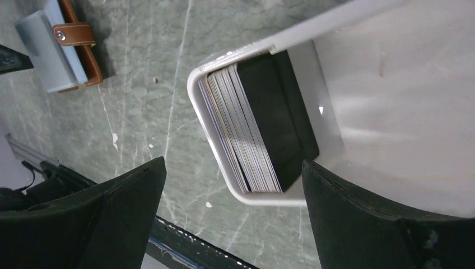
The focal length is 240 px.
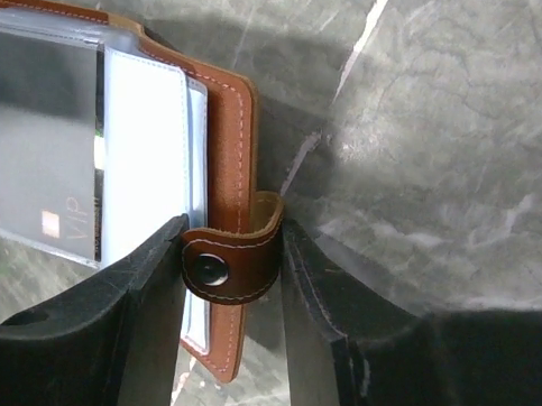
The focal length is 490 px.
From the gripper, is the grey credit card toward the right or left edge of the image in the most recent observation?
Left.
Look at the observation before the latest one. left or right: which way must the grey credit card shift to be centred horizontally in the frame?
Right.
